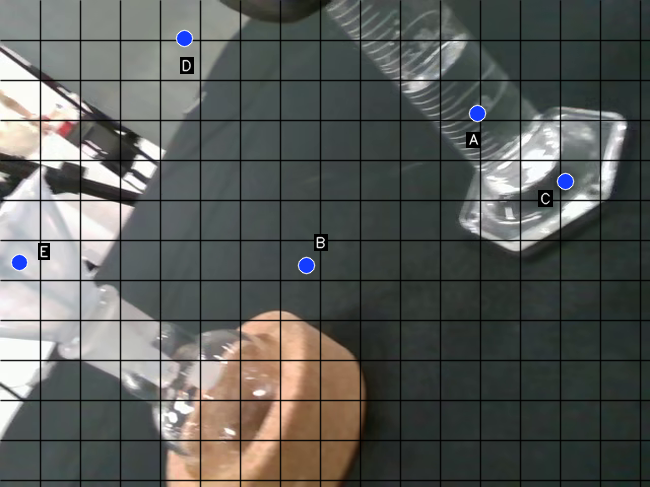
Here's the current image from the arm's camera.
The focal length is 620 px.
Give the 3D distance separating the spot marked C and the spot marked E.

Close to 168 millimetres.

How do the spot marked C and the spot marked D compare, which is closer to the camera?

The spot marked C is closest.

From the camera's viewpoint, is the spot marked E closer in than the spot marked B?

yes

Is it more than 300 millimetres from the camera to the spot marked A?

no

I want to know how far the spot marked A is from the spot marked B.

approx 147 millimetres

